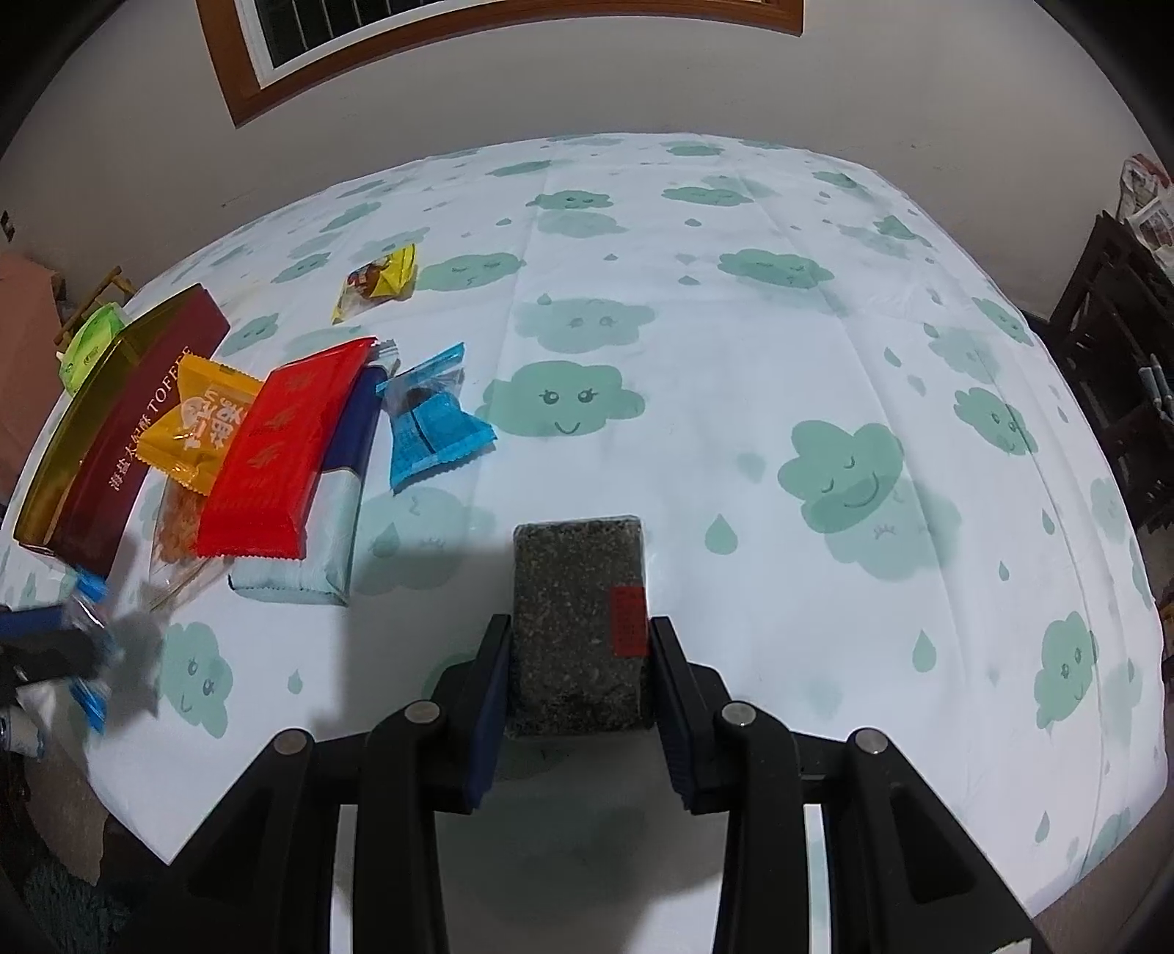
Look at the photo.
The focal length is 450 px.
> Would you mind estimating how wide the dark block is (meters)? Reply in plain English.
Around 0.033 m across.
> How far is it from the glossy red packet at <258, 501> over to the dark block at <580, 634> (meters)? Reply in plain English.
Approximately 0.123 m.
